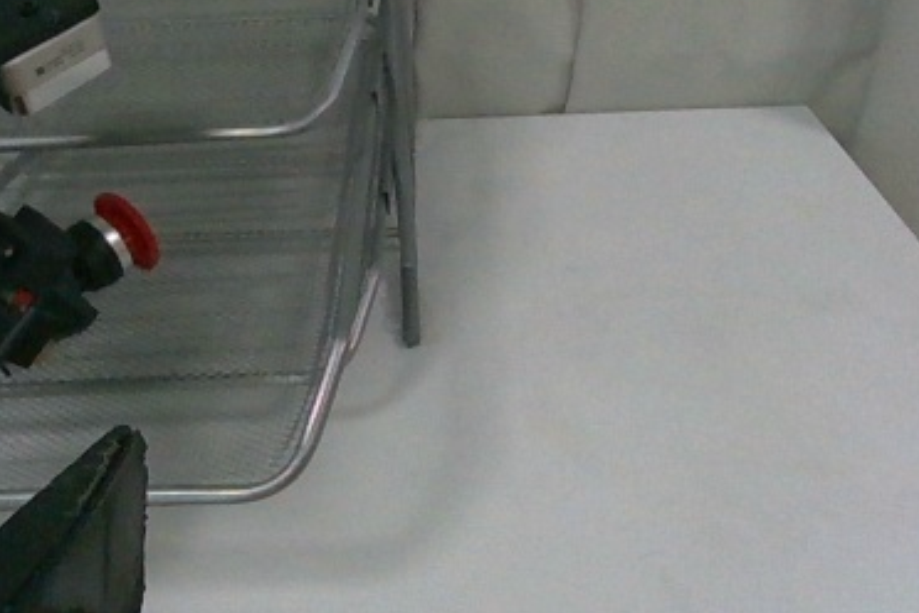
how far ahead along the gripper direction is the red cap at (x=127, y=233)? 242 millimeters
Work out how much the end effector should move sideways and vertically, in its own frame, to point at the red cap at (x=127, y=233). 123 millimeters left, 125 millimeters down
